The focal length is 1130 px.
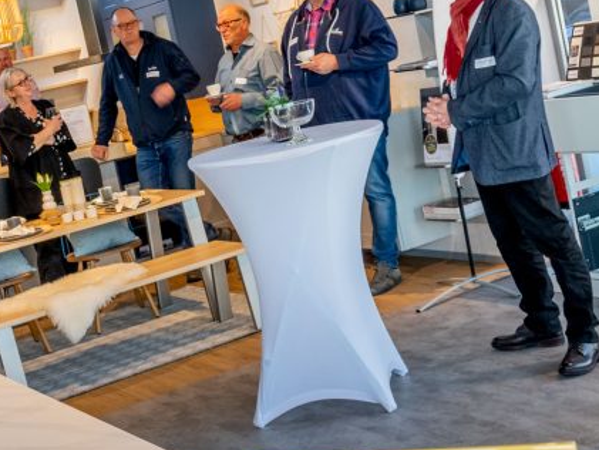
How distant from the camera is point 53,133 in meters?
6.80

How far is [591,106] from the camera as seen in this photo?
16.7 ft

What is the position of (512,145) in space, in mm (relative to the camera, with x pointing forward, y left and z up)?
(4429, -801, 302)

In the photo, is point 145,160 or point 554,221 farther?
point 145,160

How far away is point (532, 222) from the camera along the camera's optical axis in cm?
456

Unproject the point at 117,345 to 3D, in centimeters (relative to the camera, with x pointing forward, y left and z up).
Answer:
(622, 100, -67)

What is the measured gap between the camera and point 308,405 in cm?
468

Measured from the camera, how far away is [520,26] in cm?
431

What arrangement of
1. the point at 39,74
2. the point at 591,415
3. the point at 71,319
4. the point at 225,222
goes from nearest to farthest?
1. the point at 591,415
2. the point at 71,319
3. the point at 225,222
4. the point at 39,74

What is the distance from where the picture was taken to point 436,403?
14.6 feet

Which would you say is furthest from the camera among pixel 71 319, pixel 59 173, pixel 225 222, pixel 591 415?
pixel 225 222

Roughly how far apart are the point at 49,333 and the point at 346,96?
7.81ft

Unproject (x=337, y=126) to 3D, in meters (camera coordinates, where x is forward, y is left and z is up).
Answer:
(4.52, -0.15, 0.39)

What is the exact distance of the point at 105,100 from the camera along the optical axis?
750 cm

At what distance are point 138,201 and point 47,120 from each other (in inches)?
44.6

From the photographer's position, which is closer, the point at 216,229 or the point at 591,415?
the point at 591,415

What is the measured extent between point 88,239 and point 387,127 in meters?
1.90

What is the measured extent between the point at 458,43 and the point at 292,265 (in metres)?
1.15

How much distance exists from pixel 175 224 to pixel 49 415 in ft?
21.0

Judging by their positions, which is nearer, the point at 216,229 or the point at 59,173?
the point at 59,173

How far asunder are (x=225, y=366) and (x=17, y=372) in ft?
3.26

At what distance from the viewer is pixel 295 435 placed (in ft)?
14.2

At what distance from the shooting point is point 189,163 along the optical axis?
4145 mm
